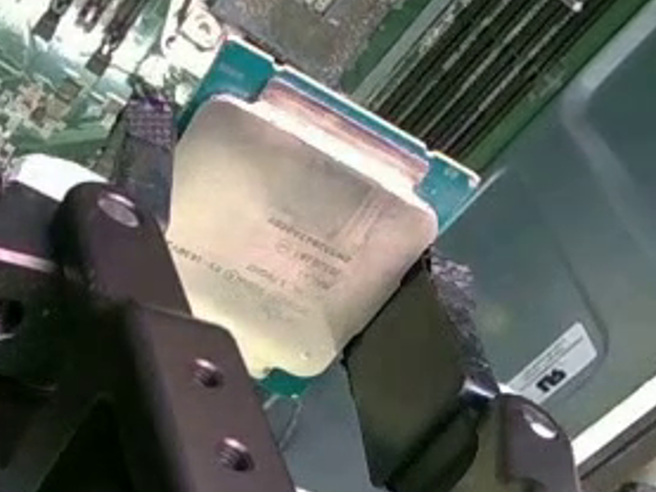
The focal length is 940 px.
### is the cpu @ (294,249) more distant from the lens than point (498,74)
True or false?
False

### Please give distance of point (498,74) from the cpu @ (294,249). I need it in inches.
approx 8.2 inches

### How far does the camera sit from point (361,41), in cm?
It's about 32.7 centimeters away.

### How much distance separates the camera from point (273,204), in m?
That's 0.143 meters.

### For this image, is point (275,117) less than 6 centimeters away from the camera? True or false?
False

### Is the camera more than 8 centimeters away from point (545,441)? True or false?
True

